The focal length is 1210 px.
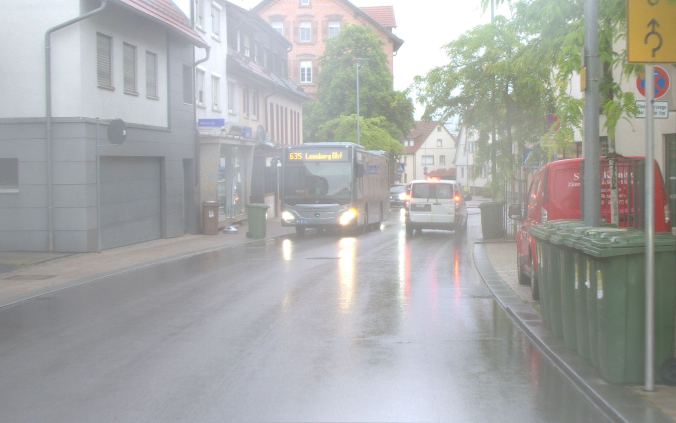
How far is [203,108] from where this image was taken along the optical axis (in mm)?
38239

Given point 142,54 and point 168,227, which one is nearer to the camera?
point 142,54

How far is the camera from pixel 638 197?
1494cm

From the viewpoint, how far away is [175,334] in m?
12.6

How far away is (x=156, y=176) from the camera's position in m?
32.4

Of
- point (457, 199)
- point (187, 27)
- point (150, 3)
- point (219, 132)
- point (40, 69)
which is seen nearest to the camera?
point (40, 69)

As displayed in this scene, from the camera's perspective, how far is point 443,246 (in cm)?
3911

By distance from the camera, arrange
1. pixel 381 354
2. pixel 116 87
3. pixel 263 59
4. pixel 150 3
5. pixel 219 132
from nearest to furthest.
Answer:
pixel 381 354 → pixel 116 87 → pixel 150 3 → pixel 219 132 → pixel 263 59

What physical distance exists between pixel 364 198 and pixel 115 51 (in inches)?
503

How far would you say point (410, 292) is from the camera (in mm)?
39202

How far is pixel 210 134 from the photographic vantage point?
132ft

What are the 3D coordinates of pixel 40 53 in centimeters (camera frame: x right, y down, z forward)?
(-648, -336, 2650)

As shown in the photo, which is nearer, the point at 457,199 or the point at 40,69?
the point at 40,69

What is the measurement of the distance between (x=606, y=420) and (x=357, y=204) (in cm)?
3116

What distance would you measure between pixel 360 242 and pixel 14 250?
10.0 meters

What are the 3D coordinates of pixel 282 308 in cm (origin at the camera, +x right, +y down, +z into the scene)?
(-67, 127, 1527)

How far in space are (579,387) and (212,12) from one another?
33.6 meters

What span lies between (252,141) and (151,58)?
41.8 ft

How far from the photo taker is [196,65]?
38.2m

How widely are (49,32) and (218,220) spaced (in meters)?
13.3

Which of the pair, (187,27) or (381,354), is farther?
(187,27)

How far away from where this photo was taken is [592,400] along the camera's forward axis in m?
8.63

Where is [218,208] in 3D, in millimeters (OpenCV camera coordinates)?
(-3761, 43, 38795)
